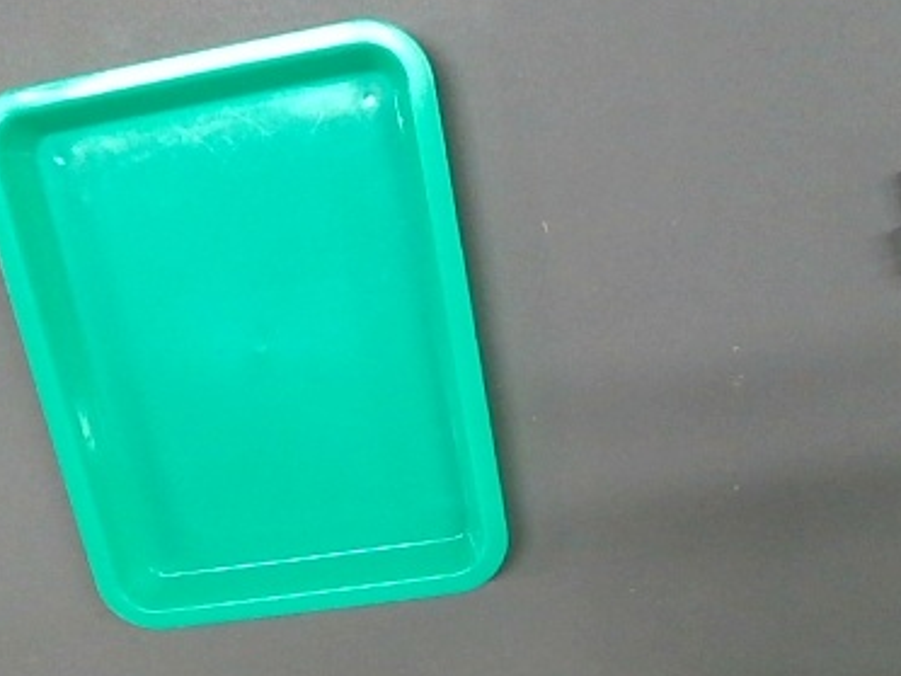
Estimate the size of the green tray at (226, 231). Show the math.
Real size ≈ 33.4 cm
Opposite edges: (192, 53), (285, 612)
Size in the image = √((285 − 192)² + (612 − 53)²) = 567 px
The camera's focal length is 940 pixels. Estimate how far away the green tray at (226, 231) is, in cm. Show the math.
Depth = focal length × real size / size in the image = 940 × 33.4 / 567 = 55.4 cm
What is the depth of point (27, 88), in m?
0.522
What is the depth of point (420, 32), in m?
0.513
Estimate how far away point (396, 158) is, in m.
0.532
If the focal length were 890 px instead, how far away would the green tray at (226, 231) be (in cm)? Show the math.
Depth = focal length × real size / size in the image = 890 × 33.4 / 567 = 52.4 cm
